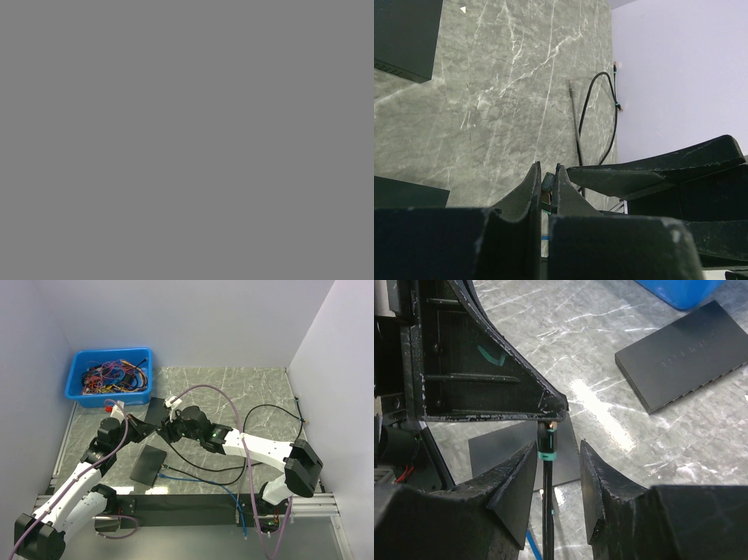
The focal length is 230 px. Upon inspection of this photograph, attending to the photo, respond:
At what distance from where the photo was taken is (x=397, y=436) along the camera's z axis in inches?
13.73

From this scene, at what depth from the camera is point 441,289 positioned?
0.389 ft

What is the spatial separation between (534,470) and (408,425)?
0.37 m

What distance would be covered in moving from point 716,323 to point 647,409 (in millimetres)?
152

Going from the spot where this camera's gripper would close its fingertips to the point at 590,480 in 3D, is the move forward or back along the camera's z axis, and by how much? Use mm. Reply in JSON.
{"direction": "back", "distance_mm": 63}

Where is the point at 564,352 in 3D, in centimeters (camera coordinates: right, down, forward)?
(-0.2, -11.1, 38.2)

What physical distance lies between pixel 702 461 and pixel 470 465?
33.5 centimetres

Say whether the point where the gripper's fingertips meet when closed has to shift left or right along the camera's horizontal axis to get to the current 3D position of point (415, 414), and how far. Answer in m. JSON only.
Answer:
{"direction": "left", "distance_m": 0.075}

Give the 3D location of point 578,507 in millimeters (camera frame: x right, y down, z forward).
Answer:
(17, 121, 312)

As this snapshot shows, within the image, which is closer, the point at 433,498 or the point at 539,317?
the point at 433,498

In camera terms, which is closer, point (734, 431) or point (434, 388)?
point (434, 388)

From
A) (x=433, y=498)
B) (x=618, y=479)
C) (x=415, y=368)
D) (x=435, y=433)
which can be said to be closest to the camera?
(x=433, y=498)

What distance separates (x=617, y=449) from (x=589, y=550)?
0.24 metres

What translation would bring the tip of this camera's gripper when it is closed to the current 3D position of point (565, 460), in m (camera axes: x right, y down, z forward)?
(0.005, 0.037, 0.159)

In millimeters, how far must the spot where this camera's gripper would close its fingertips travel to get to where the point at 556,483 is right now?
176

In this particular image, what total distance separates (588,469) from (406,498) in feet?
0.23

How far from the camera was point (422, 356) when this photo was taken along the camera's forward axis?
0.380ft

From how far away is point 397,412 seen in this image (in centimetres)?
12.1

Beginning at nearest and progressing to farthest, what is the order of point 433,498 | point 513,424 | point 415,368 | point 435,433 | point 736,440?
point 433,498 → point 415,368 → point 736,440 → point 513,424 → point 435,433

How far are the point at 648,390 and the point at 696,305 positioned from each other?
0.17 metres

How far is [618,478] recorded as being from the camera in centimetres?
8.8

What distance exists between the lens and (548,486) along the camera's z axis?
0.16 meters

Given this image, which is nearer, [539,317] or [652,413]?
[652,413]

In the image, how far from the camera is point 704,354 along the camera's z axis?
0.30 metres

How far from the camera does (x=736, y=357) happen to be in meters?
0.29

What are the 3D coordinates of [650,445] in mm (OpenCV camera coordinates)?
(116, 37, 313)

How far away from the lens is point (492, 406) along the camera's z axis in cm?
13.9
